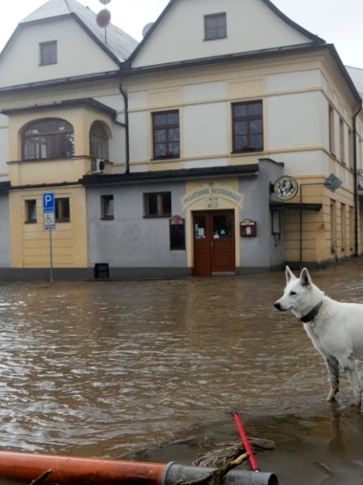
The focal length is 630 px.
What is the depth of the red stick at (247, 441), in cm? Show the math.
Opposite edges: (235, 412), (256, 470)
Actual size: about 36.8 cm
Apparent size = sqrt((256 - 235)^2 + (470 - 412)^2) = 62 px
Depth = focal length * actual size / apparent size = 630 * 36.8 / 62 = 373.9 cm
